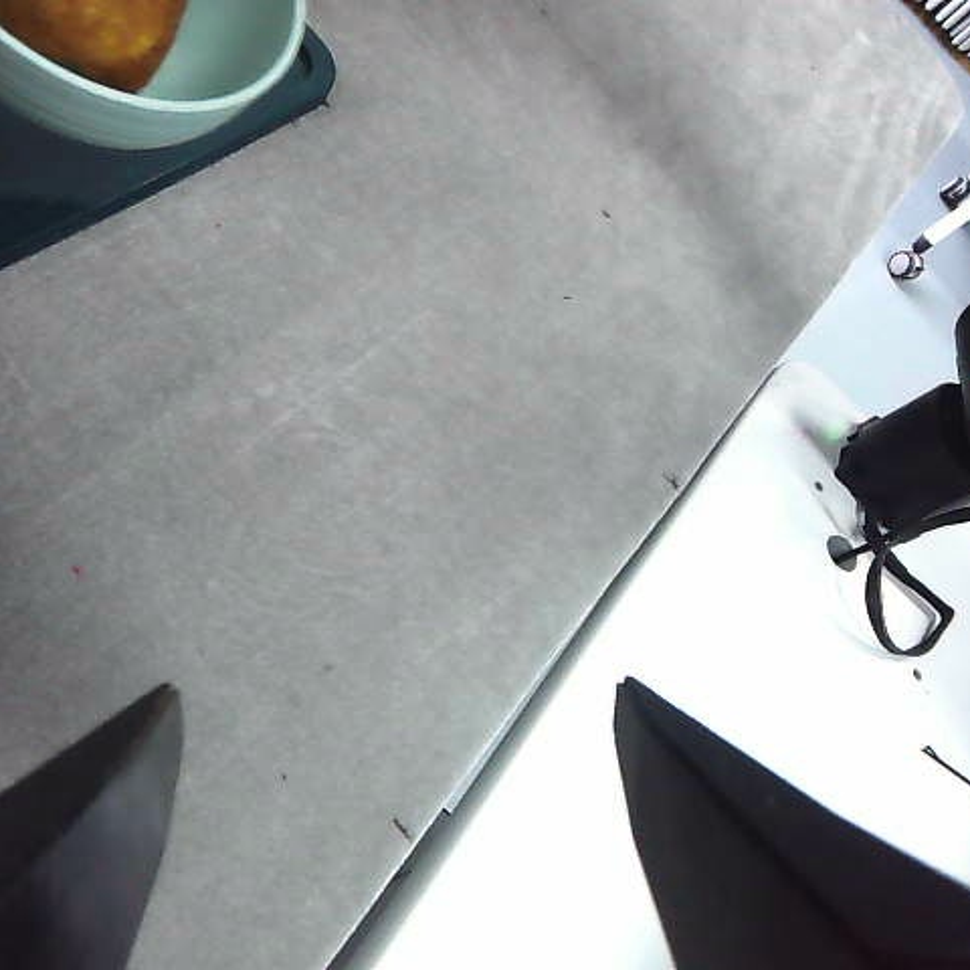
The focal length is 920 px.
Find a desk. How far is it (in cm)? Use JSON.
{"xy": [348, 405], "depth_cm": 37.8}
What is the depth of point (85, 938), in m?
0.093
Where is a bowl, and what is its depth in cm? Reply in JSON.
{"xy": [144, 124], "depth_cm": 29.0}
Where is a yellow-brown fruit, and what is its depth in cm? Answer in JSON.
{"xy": [93, 31], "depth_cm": 30.4}
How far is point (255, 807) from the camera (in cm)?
29.9
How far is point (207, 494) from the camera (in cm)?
33.5
